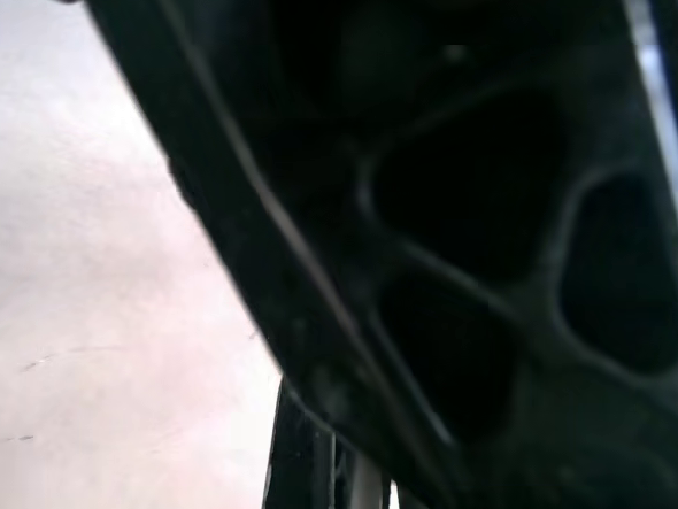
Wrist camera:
> I want to know how far point column 583, row 392 is from the camera. (in metres)
0.056 meters
> Find the distance between point column 564, row 460 and the camera. (in metres)
0.058 meters
> I'd like the distance from the camera to point column 299, row 457. (in metres)
0.062 meters
> Straight-line distance, point column 279, row 444 to point column 586, row 132? (in metres)
0.055 meters
